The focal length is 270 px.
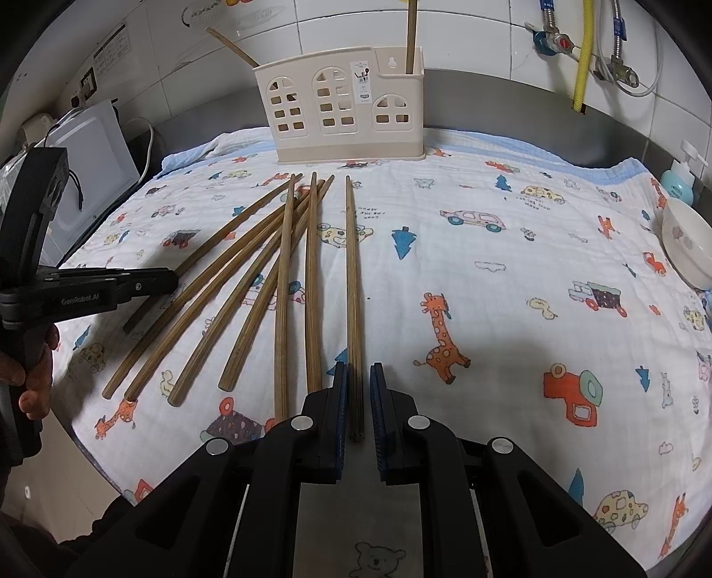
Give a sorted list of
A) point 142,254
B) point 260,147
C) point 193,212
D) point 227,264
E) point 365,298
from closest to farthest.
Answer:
point 365,298 < point 227,264 < point 142,254 < point 193,212 < point 260,147

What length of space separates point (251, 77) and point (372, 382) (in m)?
0.519

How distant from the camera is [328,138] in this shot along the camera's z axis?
28.0 cm

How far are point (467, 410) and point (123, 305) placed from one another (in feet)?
0.904

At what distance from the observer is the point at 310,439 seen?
0.074 meters

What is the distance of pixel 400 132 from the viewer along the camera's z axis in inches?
10.36

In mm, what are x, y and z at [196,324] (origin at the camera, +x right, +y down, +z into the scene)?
(-105, 15, 160)

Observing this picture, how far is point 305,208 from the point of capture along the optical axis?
23.0 centimetres

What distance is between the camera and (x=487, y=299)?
5.88 inches

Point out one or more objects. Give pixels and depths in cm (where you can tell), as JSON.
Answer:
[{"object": "white bowl", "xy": [688, 245]}, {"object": "white appliance", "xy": [98, 169]}, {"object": "cream utensil holder", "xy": [343, 116], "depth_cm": 25.5}]

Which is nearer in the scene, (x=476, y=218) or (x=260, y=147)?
(x=476, y=218)

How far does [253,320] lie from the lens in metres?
0.153

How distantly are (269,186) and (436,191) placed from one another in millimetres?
177

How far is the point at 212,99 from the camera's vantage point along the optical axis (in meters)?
0.361

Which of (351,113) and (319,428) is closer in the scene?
(319,428)

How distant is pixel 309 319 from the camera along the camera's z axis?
0.149 meters

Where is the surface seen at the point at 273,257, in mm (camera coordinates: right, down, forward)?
(-60, -33, 192)

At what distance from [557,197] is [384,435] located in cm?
29.9
